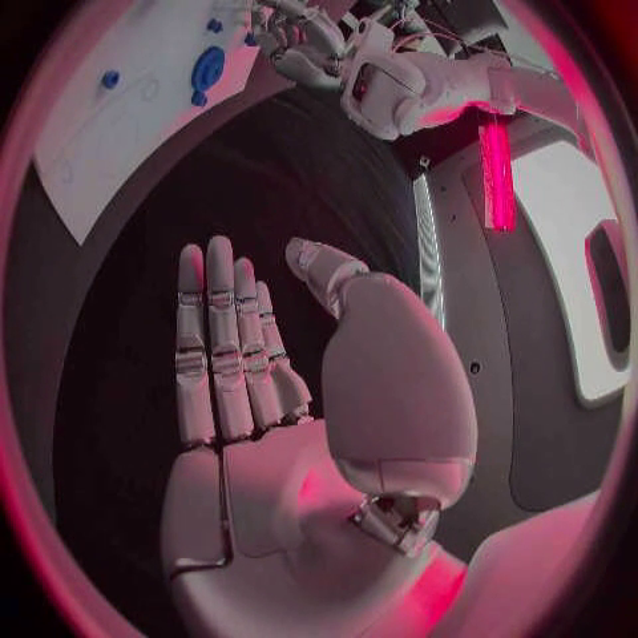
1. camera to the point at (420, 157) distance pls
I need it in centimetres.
About 213 centimetres.
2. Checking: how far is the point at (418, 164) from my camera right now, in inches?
About 88 inches.
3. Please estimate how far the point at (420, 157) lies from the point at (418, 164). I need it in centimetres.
About 11 centimetres.
